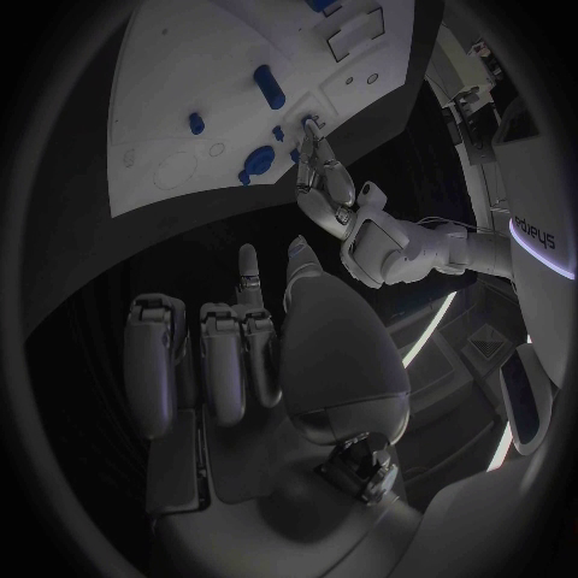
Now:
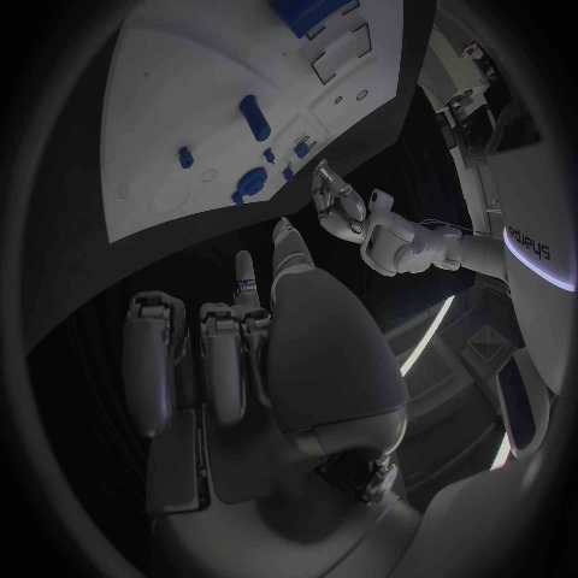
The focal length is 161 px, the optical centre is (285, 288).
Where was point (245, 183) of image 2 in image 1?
[252, 161]
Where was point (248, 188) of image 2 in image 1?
[255, 167]
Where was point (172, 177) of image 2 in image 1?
[180, 147]
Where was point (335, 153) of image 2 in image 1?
[342, 138]
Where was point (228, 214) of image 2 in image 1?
[232, 196]
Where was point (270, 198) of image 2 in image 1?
[276, 181]
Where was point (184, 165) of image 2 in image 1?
[194, 131]
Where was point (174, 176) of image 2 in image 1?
[181, 146]
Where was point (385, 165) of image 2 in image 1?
[390, 157]
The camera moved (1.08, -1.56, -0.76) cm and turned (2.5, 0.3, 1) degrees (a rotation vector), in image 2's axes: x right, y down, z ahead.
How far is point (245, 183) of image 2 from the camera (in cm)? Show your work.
In image 1: (252, 161)
Lens distortion: too large to triangulate
Estimated depth: about 26.1 cm
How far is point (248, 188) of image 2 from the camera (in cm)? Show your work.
In image 1: (255, 167)
Lens distortion: too large to triangulate
Estimated depth: about 27.3 cm
